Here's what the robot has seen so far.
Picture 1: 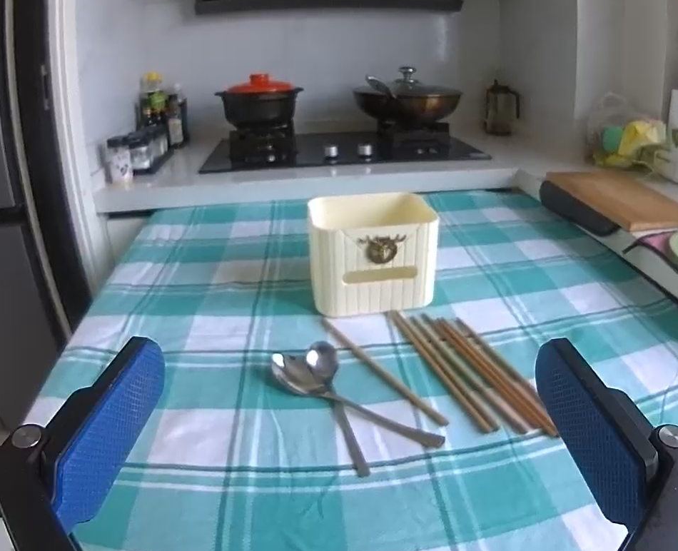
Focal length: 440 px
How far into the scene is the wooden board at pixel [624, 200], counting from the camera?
around 0.713 m

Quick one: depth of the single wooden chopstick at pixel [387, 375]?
around 0.469 m

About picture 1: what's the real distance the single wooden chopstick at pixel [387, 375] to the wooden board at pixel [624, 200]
around 0.603 m

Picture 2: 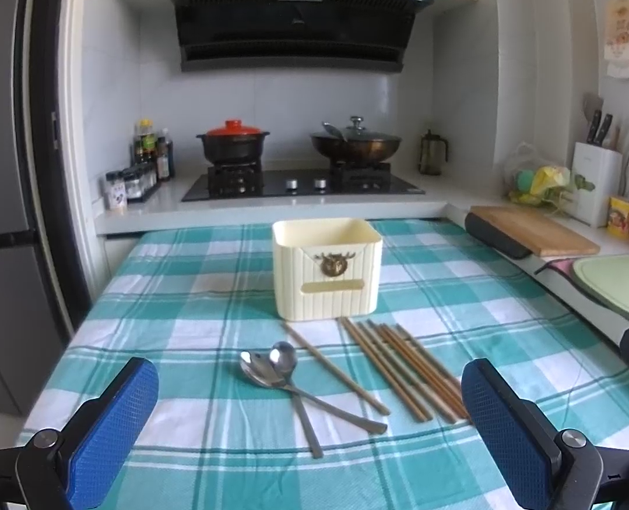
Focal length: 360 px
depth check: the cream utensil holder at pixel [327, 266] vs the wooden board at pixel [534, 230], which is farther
the wooden board

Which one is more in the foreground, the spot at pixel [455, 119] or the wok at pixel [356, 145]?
the wok at pixel [356, 145]

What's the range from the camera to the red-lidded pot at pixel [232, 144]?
around 1.089 m

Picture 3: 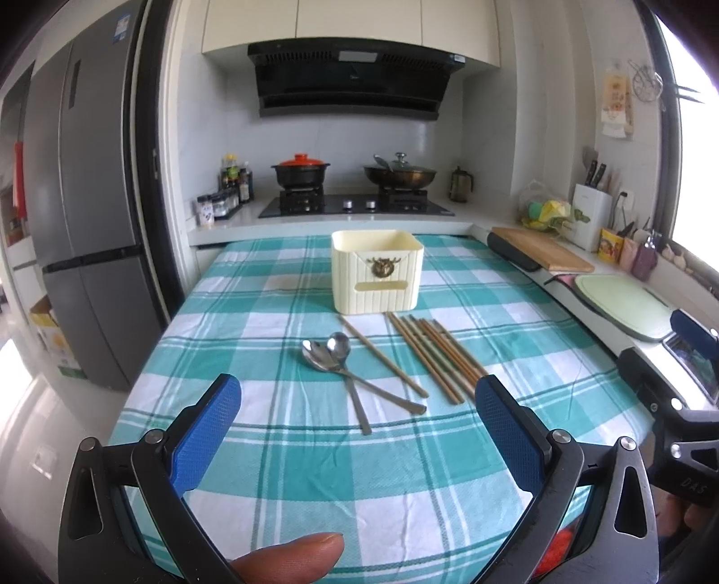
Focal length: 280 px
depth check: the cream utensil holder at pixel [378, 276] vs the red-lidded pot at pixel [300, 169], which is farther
the red-lidded pot

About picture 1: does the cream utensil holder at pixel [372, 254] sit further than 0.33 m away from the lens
yes

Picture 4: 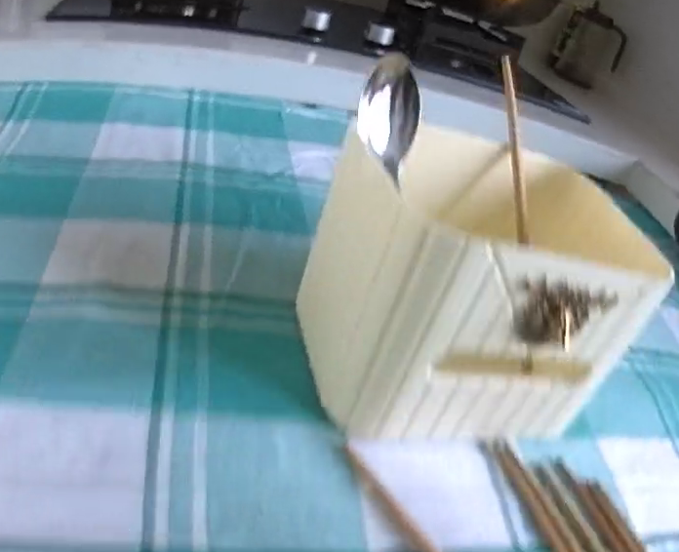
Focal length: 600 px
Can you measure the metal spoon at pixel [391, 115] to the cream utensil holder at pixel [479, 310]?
around 0.119 m

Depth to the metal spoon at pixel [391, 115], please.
around 0.310 m

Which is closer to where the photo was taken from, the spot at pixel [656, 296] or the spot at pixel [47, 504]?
the spot at pixel [47, 504]

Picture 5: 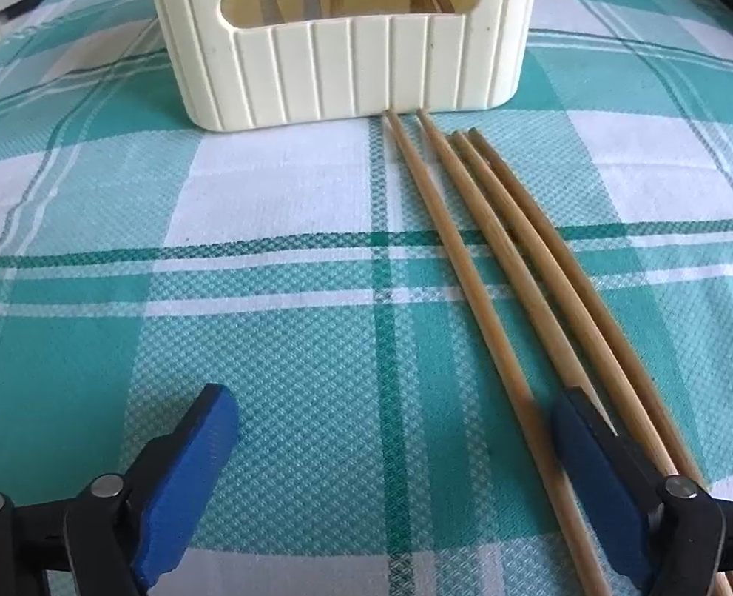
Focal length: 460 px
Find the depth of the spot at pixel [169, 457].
around 0.083 m

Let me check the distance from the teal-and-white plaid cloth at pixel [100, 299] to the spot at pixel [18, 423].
around 0.054 m

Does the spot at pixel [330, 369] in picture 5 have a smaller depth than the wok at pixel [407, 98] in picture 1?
yes

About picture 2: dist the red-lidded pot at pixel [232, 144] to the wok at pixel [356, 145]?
around 0.393 m

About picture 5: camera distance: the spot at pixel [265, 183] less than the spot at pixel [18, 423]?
no

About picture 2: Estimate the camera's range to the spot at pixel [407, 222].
around 0.989 m

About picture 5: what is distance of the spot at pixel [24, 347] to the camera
around 0.131 m

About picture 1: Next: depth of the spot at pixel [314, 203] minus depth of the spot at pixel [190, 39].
around -0.643 m

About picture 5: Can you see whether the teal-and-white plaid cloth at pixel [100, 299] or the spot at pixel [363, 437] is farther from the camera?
the teal-and-white plaid cloth at pixel [100, 299]

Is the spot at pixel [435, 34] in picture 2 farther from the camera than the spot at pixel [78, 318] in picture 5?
yes

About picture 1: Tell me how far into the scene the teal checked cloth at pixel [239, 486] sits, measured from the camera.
around 0.345 m

